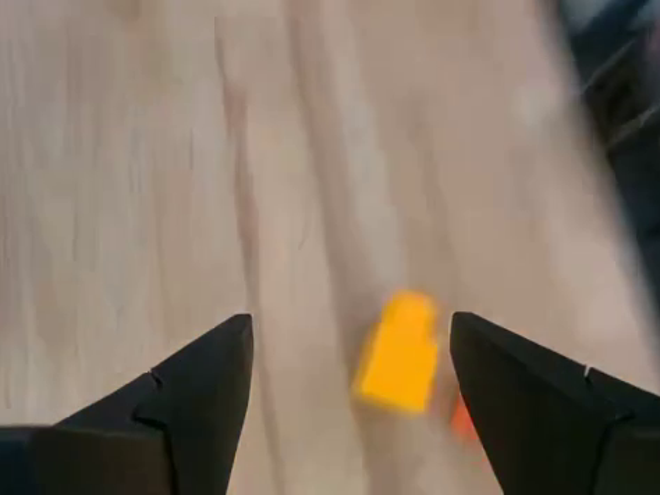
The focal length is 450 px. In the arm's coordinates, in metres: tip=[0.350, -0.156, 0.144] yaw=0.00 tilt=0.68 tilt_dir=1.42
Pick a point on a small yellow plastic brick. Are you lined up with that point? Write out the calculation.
Small yellow plastic brick: pixel (397, 369)
Spot straight below the gripper: (294, 369)
Error right in the image ≈ 0.047 m
Error up in the image ≈ -0.001 m
Image right, in the arm's axes = (cos(yaw), sin(yaw)) = (cos(0.00), sin(0.00)) = (1.000, 0.000)
Image up, in the arm's axes = (-sin(yaw), cos(yaw)) = (0.000, 1.000)
Move = error right · image right + error up · image up = 0.047 · (1.000, 0.000) + (-0.001) · (0.000, 1.000) = (0.047, -0.001) m
New position = tip + move = (0.350, -0.156) + (0.047, -0.001) = (0.397, -0.157) m
Distance to move = √(0.047² + (-0.001)²) = 0.047 m
Lined up (within 0.02 m)? 0.047 ≥ 0.02, so no
